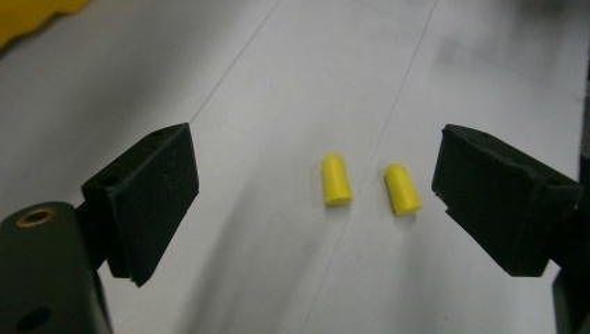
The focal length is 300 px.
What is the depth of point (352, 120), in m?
0.166
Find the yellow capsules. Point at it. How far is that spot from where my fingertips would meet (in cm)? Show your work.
Where the fingertips would meet: pixel (308, 154), depth ≈ 10.8 cm
Yellow capsules: pixel (337, 180), depth ≈ 14.0 cm
Forward = object depth - fingertip depth = 14.0 - 10.8 = 3.2 cm
Right of the fingertips ≈ 1.5 cm
Down from the fingertips ≈ 1.1 cm
Total distance = √(forward² + right² + down²) = √(3.2² + 1.5² + 1.1²) = 3.7 cm
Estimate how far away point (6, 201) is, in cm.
13.1
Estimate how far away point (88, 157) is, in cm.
14.2
